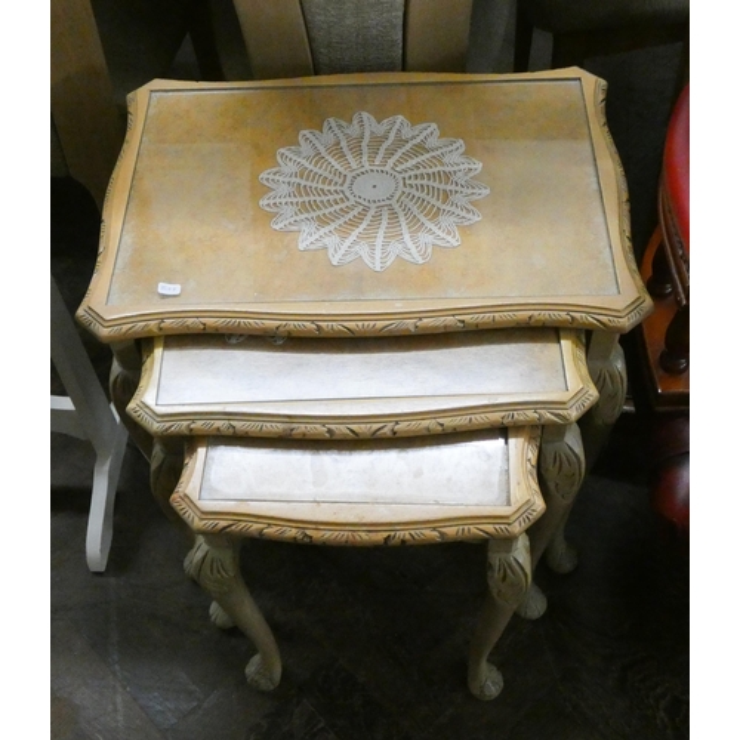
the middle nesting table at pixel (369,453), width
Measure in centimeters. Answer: 41.1 cm.
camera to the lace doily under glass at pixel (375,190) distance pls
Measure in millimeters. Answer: 1416 mm.
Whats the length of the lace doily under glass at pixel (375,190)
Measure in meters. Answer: 0.241 m.
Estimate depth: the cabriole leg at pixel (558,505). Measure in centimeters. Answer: 141.6 cm.
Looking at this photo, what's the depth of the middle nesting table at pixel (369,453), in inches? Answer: 50.9 in.
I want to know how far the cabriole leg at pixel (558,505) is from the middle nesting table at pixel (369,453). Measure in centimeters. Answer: 24.2 cm.
